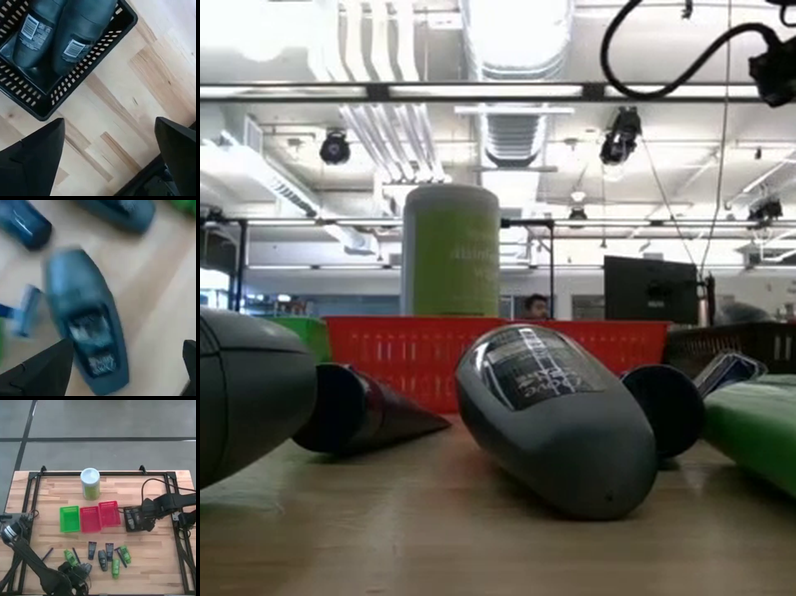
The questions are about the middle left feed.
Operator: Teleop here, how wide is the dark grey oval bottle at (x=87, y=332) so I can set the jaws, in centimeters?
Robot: 4.1 centimeters
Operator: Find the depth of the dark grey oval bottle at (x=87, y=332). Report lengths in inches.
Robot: 5.2 inches
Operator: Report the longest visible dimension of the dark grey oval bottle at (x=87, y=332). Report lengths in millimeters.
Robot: 105 millimeters
